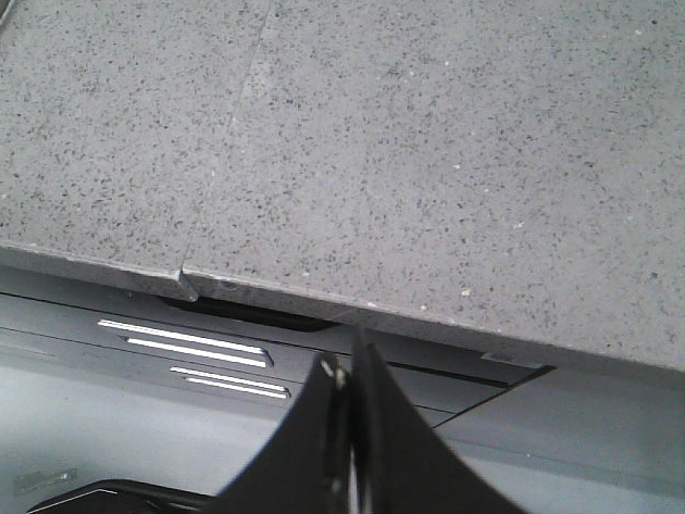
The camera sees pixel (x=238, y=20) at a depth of 0.325 meters.
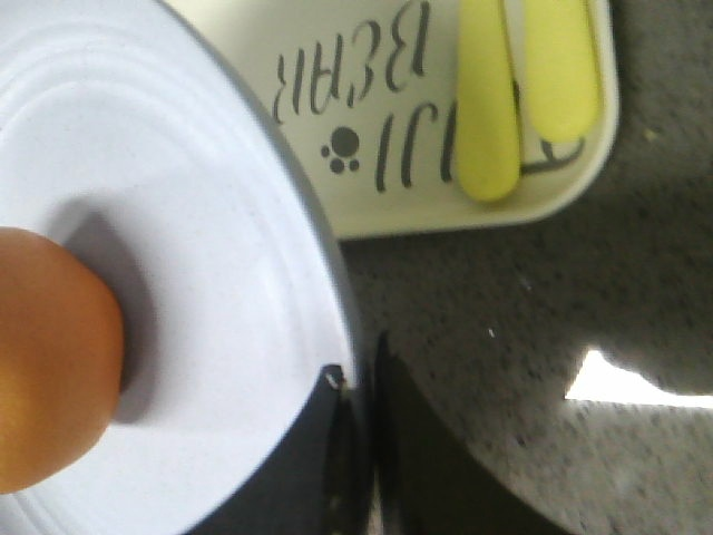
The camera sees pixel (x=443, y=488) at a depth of 0.070 meters.
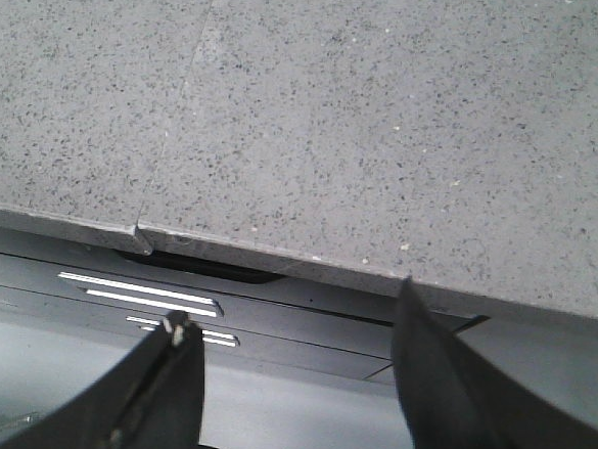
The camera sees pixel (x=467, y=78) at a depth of 0.303 meters.
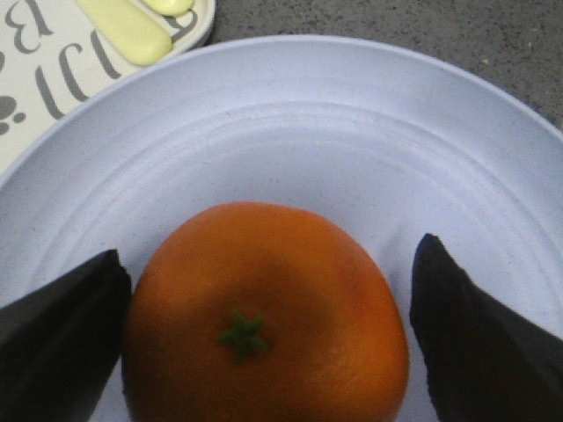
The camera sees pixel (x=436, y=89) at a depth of 0.165 meters.
